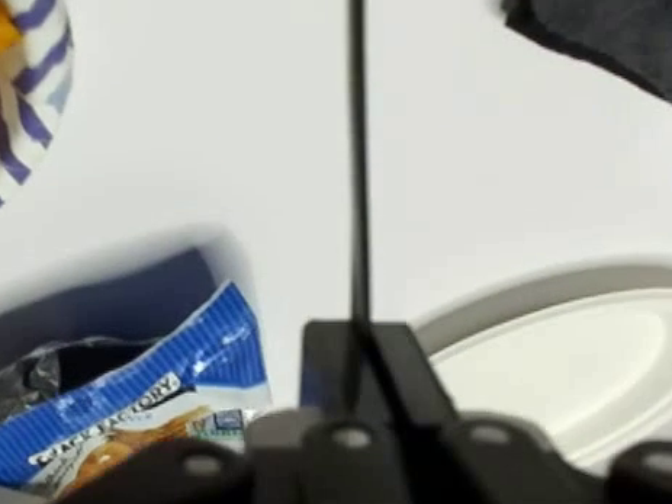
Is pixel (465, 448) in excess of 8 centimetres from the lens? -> yes
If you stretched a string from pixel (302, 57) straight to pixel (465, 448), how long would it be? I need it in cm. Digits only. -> 21.8
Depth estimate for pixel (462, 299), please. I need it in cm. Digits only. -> 48.9
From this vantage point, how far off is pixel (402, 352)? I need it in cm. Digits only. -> 15.7
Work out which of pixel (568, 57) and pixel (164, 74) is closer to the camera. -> pixel (164, 74)
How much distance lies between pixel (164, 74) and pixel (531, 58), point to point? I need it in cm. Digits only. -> 12.6
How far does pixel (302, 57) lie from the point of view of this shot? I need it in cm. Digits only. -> 33.0
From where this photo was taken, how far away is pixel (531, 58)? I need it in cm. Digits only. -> 36.8
